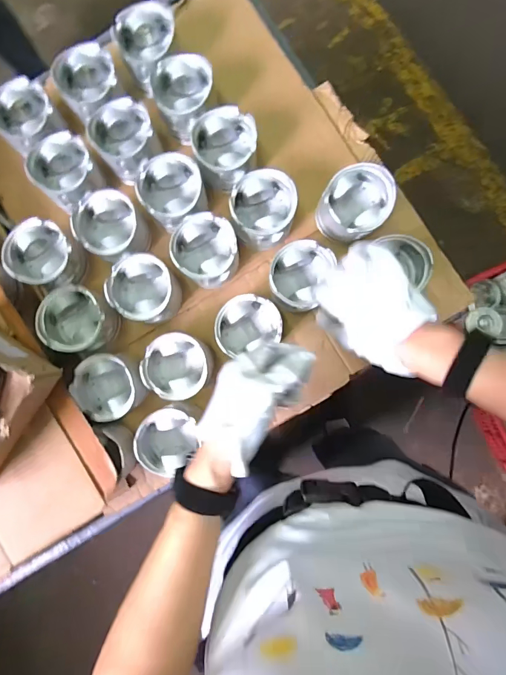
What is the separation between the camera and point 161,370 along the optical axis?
1.941ft

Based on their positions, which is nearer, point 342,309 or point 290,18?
point 342,309

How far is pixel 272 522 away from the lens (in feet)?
1.311

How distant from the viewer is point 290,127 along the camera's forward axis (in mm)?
644

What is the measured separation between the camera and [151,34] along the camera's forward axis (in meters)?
0.609

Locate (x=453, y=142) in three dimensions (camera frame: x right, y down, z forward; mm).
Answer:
(664, -649, 1331)

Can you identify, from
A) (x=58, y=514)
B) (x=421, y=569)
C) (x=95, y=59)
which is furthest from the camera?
(x=95, y=59)

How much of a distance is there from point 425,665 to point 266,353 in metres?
0.247

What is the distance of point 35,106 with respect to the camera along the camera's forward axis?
607 mm

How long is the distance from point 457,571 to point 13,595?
62.71 inches

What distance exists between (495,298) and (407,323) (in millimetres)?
1008

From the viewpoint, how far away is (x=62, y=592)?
1.329 meters

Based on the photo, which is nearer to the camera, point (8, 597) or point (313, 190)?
point (313, 190)

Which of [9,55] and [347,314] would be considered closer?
[347,314]

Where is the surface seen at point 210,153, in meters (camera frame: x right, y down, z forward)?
(-0.066, -0.283, 0.596)

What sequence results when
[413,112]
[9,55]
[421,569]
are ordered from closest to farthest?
[421,569] → [9,55] → [413,112]

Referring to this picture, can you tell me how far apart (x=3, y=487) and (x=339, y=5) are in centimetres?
176.1

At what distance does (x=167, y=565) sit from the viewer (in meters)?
0.322

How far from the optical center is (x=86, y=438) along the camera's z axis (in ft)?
1.686

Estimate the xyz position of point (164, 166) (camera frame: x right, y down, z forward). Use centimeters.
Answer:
(-12.8, -24.6, 55.2)

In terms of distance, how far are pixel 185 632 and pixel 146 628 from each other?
3.8cm

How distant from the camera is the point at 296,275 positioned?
23.45 inches

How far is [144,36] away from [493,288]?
1.138 m
